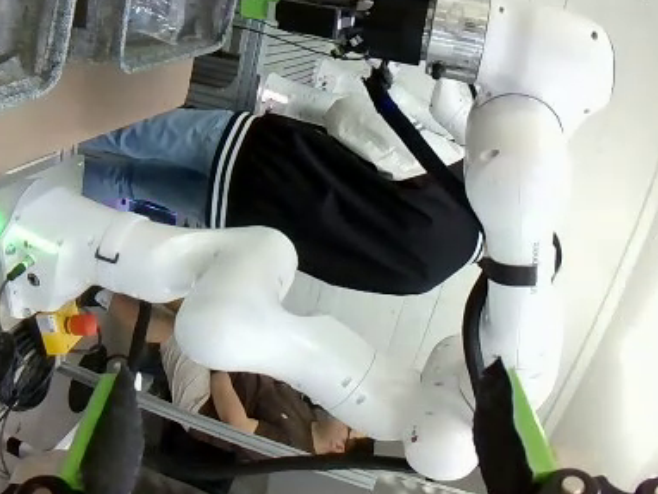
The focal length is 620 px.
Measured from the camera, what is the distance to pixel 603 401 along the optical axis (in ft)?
10.308

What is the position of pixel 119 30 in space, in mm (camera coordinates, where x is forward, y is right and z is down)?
(543, -196, -205)

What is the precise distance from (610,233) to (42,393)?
324.2 centimetres

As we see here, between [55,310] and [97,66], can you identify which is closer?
[97,66]

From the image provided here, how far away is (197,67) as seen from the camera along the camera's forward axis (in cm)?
185.0

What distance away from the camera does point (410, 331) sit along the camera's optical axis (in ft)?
12.108

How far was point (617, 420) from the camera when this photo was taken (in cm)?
291.1

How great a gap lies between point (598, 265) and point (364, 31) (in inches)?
131.19

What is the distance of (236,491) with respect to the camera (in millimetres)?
3259

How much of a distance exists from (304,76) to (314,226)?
691mm

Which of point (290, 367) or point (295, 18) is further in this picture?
point (290, 367)

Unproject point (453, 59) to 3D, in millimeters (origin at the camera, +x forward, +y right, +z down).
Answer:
(532, 113, -165)

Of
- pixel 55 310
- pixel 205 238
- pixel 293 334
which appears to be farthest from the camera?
pixel 55 310

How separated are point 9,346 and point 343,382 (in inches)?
17.88

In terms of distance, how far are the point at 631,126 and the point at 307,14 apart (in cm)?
325.2

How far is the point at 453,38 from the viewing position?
0.521 meters

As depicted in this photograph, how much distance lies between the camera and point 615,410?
2964 millimetres

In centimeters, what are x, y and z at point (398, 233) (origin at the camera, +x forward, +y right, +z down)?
(146.3, 16.4, -3.2)

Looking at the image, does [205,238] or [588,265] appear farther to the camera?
[588,265]

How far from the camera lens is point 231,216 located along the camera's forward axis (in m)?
1.520

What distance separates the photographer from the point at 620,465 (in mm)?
2666

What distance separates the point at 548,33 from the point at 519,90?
5.8cm

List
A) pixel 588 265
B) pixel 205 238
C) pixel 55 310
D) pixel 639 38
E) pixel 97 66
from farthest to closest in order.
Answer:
1. pixel 588 265
2. pixel 639 38
3. pixel 55 310
4. pixel 205 238
5. pixel 97 66
